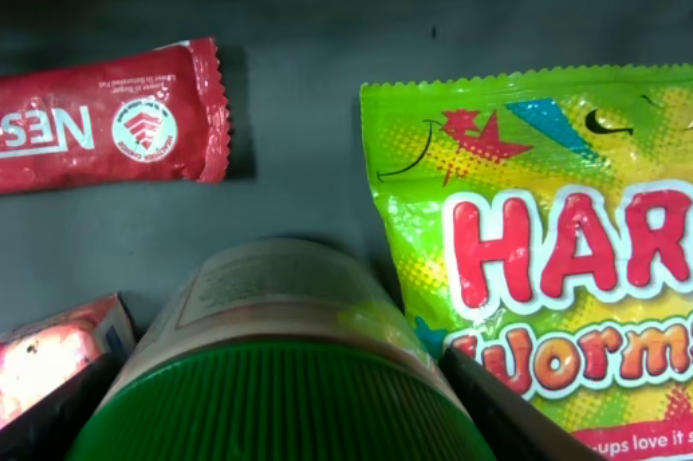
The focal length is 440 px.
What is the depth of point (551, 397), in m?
0.09
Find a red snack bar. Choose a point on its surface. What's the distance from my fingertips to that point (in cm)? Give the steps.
Where the fingertips would meet: at (281, 375), depth: about 9.5 cm
Red snack bar: at (121, 119), depth: about 10.2 cm
Ahead = object depth - fingertip depth = 10.2 - 9.5 = 0.7 cm
Right of the fingertips: about -3.8 cm
Down from the fingertips: about -5.7 cm
Distance = sqrt(ahead^2 + right^2 + down^2) = sqrt(0.7^2 + (-3.8)^2 + (-5.7)^2) = 6.9 cm
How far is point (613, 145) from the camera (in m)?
0.10
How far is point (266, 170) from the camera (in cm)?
11.4
